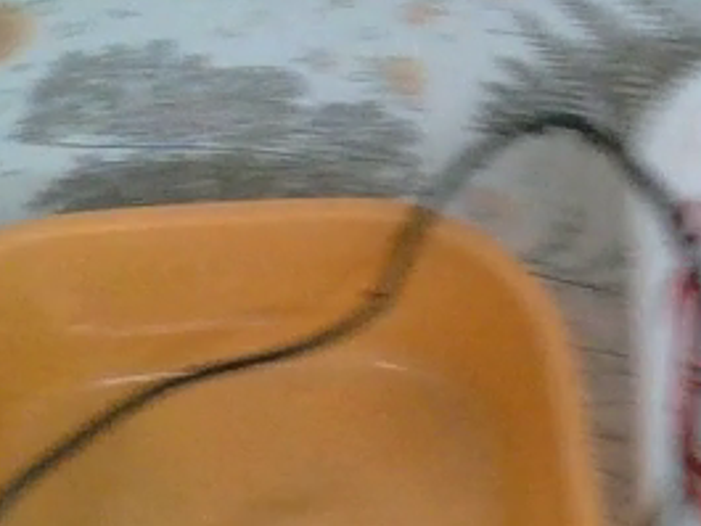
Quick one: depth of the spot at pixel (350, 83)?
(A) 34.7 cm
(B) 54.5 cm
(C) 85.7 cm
(A) 34.7 cm
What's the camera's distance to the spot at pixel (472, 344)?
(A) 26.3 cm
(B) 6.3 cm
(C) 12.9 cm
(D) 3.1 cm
(A) 26.3 cm
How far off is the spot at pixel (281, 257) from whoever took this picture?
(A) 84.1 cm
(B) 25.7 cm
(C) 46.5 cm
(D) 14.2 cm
(B) 25.7 cm
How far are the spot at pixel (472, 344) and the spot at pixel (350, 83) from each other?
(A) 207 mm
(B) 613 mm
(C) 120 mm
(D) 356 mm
(C) 120 mm
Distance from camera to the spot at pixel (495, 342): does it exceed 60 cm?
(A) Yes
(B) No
(B) No
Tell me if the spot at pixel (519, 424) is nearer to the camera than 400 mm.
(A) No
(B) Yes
(B) Yes
